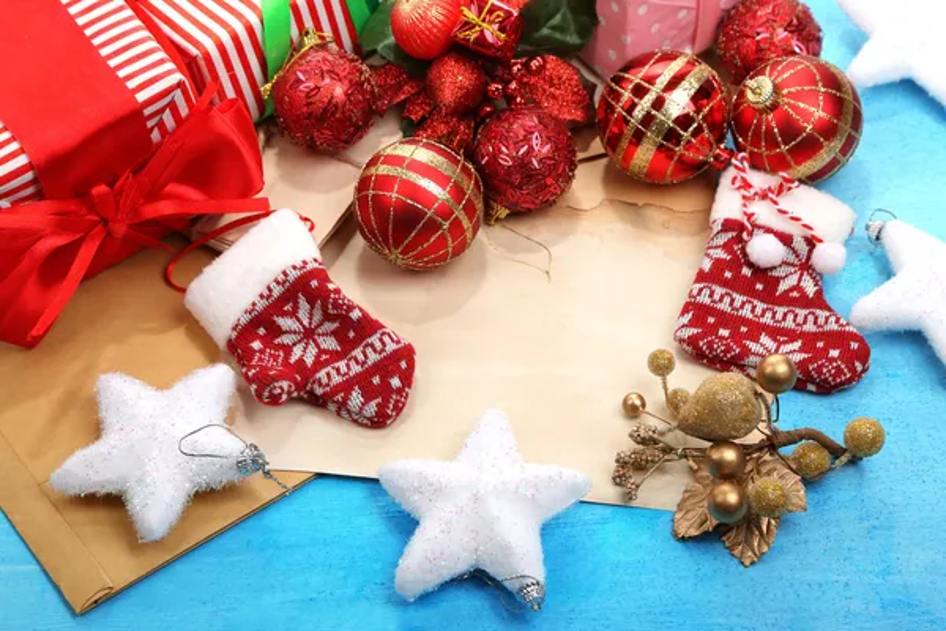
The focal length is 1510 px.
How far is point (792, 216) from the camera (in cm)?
69.3
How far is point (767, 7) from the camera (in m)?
0.720
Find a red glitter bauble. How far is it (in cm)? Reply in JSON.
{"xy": [664, 117], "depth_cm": 68.6}
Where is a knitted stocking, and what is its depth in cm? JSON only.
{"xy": [773, 283], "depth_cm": 68.9}
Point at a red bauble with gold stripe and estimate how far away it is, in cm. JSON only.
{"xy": [798, 117], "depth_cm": 68.5}
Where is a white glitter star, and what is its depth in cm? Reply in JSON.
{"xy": [480, 511], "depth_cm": 61.2}
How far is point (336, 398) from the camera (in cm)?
65.8
